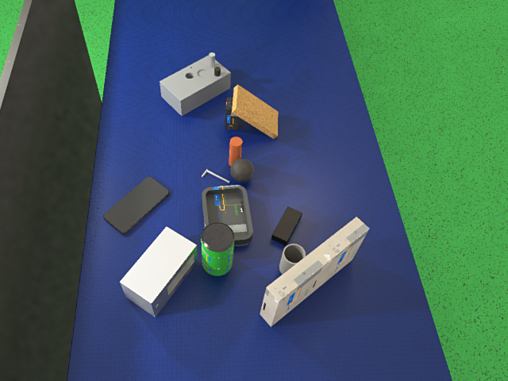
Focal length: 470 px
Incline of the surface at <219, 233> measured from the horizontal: 0°
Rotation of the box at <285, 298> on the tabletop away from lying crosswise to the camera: 41°
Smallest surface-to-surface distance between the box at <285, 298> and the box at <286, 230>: 81 mm
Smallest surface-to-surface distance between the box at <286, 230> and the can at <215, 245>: 103 mm
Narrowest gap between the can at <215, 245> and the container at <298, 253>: 102 mm
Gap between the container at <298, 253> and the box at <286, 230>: 30 mm
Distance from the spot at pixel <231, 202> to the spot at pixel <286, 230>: 146 mm
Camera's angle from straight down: 35°
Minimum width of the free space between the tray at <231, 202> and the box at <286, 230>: 43 mm
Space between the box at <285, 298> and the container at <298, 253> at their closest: 14 mm
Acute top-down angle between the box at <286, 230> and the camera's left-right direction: 64°
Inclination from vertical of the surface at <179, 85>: 90°
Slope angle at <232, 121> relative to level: 90°
